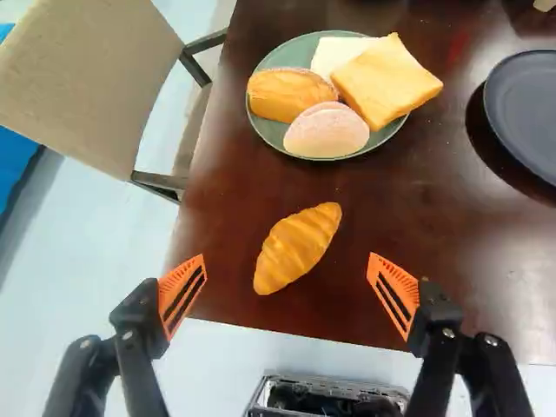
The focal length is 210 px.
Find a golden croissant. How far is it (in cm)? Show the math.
Pixel: (296, 243)
Edges: (253, 285), (336, 203)
Span in the image = √((336 - 253)² + (285 - 203)²) = 117 px
Real span ≈ 14.0 cm
Depth = focal length × real span / span in the image = 210 × 14.0 / 117 = 25.1 cm
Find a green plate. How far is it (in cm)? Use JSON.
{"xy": [296, 52], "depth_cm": 35.7}
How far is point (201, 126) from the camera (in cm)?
35.5
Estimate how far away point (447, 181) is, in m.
0.272
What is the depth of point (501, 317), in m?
0.220
